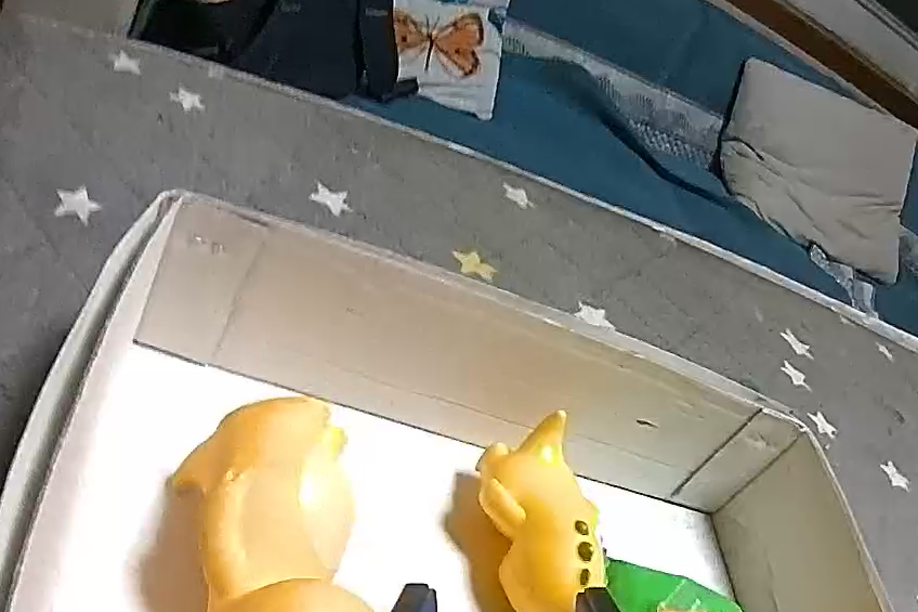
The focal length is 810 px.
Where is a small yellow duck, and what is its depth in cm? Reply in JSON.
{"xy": [529, 491], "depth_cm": 27.6}
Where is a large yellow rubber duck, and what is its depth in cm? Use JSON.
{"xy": [271, 481], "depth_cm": 20.0}
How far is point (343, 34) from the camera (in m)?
1.168
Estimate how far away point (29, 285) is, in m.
0.272
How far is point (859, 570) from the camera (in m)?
0.299
